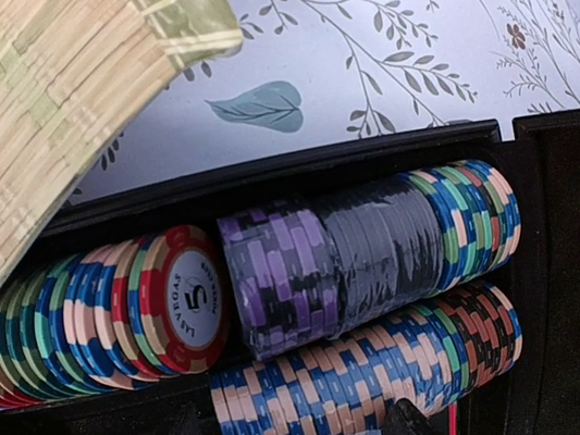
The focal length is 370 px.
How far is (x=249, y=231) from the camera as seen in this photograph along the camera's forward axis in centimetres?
8.7

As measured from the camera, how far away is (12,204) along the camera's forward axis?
0.219ft

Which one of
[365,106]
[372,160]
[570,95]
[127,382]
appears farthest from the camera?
[570,95]

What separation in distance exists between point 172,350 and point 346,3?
13.3 centimetres

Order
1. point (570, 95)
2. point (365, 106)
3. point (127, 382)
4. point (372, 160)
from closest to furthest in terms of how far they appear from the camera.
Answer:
1. point (127, 382)
2. point (372, 160)
3. point (365, 106)
4. point (570, 95)

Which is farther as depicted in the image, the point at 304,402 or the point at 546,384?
the point at 546,384

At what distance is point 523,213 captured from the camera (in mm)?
107

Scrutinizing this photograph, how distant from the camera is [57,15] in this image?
2.70 inches

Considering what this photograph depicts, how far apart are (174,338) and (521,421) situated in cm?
14.5

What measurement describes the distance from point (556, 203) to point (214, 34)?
120 millimetres

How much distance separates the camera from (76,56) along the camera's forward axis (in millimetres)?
69

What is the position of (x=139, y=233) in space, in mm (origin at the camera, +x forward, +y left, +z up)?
(91, 39, -4)

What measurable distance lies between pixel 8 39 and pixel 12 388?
9.1 cm

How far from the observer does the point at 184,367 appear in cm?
8.4

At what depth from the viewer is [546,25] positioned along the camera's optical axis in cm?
16.1

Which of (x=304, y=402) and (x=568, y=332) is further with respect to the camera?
(x=568, y=332)

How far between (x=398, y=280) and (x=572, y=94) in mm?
185

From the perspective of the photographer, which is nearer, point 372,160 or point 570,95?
point 372,160

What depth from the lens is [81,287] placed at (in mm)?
77

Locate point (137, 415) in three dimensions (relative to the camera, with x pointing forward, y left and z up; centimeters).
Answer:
(11.1, 5.4, -7.0)

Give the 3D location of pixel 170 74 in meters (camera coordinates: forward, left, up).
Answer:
(0.072, 0.025, 0.030)

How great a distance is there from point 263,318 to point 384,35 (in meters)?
0.116

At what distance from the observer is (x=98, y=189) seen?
0.357ft
